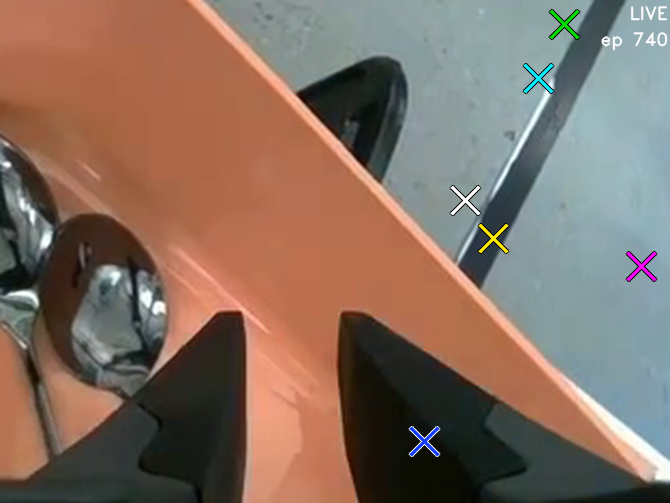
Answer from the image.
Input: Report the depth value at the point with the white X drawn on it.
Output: About 1.35 m.
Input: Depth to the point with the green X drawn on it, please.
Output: About 1.47 m.
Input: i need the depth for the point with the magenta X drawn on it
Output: About 1.54 m.
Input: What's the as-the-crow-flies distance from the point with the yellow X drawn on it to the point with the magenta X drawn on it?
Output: About 0.37 m.
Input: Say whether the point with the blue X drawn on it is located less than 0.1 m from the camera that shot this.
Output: Yes.
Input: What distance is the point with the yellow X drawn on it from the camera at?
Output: About 1.37 m.
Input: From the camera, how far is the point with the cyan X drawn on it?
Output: About 1.43 m.
